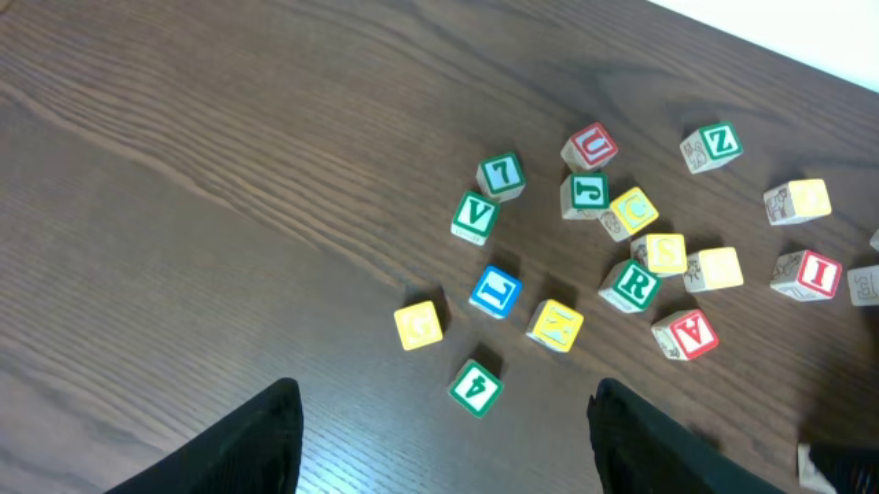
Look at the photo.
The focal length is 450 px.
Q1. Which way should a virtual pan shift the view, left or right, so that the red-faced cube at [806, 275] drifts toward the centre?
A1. right

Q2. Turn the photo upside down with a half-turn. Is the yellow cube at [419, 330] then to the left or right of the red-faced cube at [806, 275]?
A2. right

